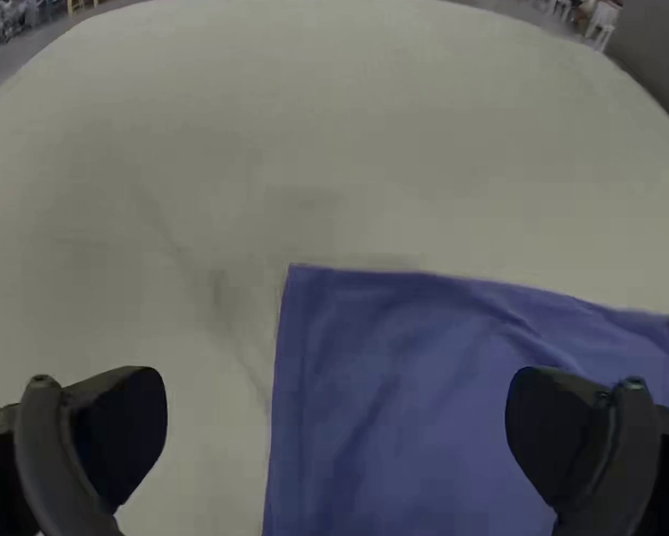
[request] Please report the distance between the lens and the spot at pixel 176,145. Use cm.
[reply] 28.2 centimetres
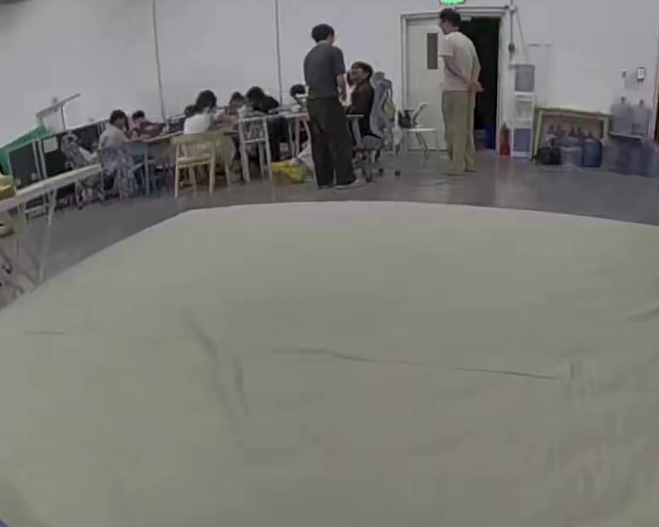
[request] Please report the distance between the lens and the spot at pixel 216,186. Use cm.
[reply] 590.1 centimetres
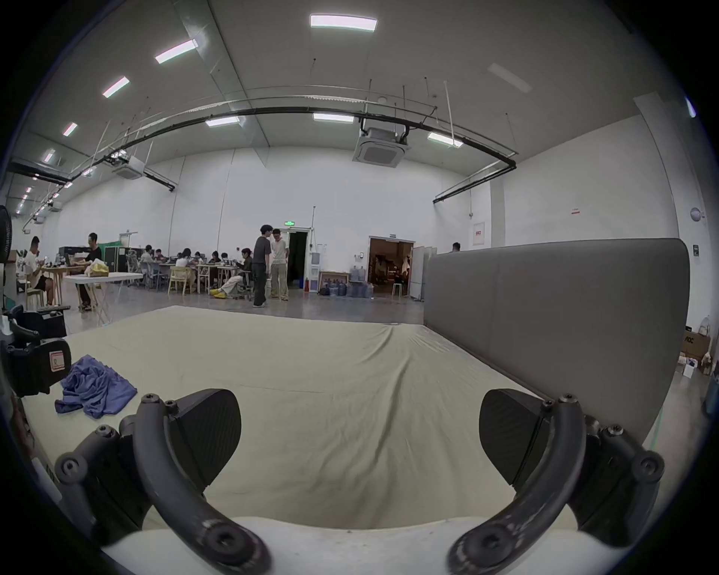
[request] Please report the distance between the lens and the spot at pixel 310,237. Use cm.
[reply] 687.8 centimetres
